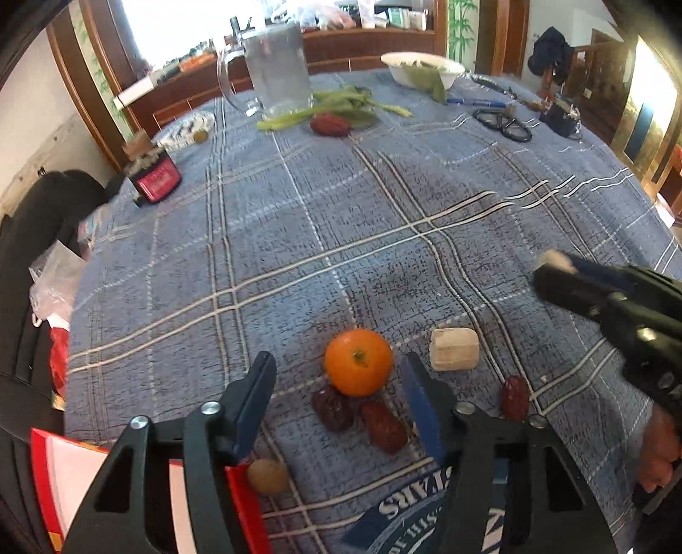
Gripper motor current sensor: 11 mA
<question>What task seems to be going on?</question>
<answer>Picking up the orange fruit</answer>
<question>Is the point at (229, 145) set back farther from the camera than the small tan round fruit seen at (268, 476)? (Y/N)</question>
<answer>Y.</answer>
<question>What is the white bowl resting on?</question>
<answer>The white bowl is on the cloth-covered table.</answer>
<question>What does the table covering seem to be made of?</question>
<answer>It seems to be made of woven fabric.</answer>
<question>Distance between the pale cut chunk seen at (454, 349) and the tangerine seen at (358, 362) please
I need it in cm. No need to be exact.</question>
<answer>5 cm.</answer>
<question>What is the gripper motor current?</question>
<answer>The gripper motor current is 11 mA.</answer>
